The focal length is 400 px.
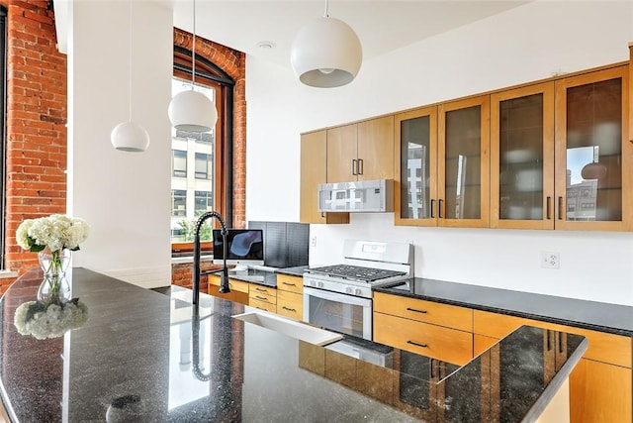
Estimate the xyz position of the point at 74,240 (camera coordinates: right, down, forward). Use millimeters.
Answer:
(-1321, 157, 2180)

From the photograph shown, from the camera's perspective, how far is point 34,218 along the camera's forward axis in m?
3.42

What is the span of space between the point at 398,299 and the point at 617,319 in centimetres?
122

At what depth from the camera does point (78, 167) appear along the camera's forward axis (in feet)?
8.54

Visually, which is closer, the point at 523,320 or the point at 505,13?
the point at 523,320

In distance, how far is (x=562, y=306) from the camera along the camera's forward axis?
2340 mm

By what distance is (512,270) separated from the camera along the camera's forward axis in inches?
111

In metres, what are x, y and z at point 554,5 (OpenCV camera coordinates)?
(1.59, -1.37, 2.66)

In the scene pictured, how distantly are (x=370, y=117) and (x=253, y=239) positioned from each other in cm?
174

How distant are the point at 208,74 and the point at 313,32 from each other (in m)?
3.93

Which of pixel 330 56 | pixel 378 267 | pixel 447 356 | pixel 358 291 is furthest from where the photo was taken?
pixel 378 267

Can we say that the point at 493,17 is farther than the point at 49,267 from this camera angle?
Yes

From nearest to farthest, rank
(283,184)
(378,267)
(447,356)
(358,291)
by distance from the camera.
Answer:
(447,356) < (358,291) < (378,267) < (283,184)

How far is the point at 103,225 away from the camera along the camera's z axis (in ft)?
8.86

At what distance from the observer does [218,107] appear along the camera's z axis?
4961 millimetres

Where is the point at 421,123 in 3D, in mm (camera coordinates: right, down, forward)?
(814, -680, 3084)

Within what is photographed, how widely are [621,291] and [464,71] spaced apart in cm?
186

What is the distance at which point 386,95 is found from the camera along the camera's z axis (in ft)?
11.9

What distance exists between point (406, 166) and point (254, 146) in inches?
88.5

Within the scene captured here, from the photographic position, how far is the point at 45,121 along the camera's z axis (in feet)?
11.5

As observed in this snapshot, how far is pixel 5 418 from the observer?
1098 millimetres

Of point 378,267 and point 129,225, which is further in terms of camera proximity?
point 378,267

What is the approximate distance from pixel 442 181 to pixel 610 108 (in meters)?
1.06
